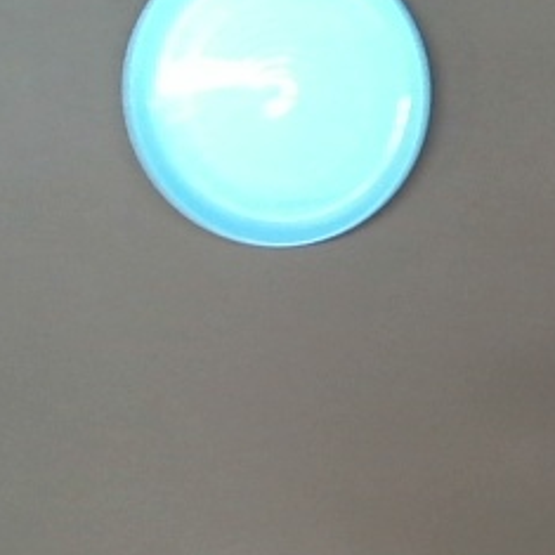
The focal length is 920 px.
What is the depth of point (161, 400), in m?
0.620
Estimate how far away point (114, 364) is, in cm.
61.6
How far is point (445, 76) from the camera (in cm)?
57.2
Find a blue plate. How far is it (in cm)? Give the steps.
Position in the image: (275, 62)
Endpoints: (123, 90), (428, 90)
Size in the image = 428 − 123 = 305 px
Real size ≈ 18.7 cm
Depth = focal length × real size / size in the image = 920 × 18.7 / 305 = 56.4 cm
